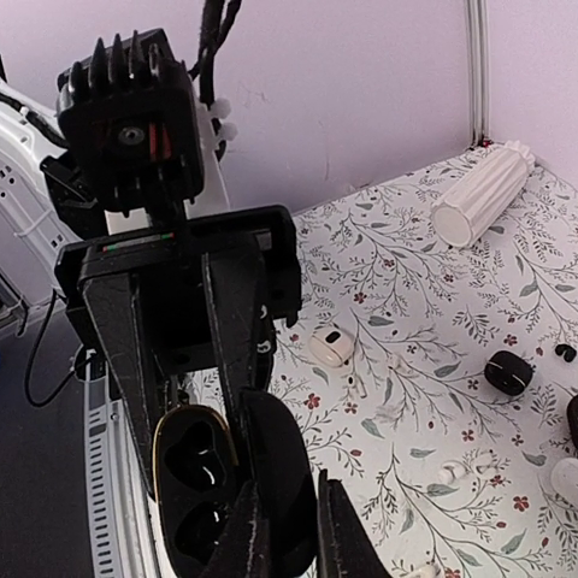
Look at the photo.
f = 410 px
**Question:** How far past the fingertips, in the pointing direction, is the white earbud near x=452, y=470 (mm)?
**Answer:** approx. 181 millimetres

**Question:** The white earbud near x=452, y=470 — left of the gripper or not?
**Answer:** no

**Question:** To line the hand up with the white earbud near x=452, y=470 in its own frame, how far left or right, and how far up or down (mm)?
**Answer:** right by 159 millimetres / down by 227 millimetres

